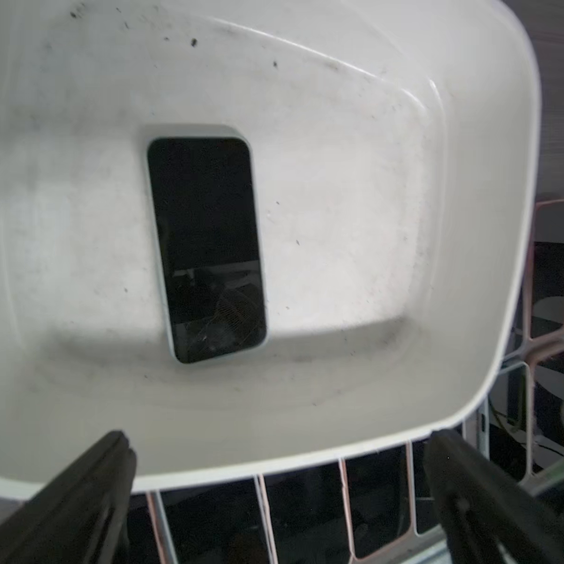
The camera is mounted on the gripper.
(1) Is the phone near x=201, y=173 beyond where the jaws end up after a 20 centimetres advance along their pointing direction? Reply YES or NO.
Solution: NO.
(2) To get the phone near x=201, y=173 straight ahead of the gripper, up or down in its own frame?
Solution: Up.
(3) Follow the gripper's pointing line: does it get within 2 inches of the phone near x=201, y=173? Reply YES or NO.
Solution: NO.
